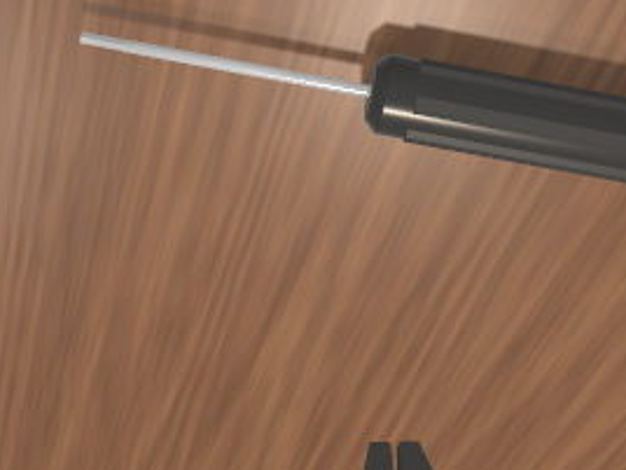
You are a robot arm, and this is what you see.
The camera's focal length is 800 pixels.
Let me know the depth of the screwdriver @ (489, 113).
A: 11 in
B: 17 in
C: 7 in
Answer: C: 7 in
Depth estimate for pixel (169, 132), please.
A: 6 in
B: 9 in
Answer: B: 9 in
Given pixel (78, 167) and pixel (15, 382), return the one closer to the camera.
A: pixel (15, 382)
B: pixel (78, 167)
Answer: B: pixel (78, 167)
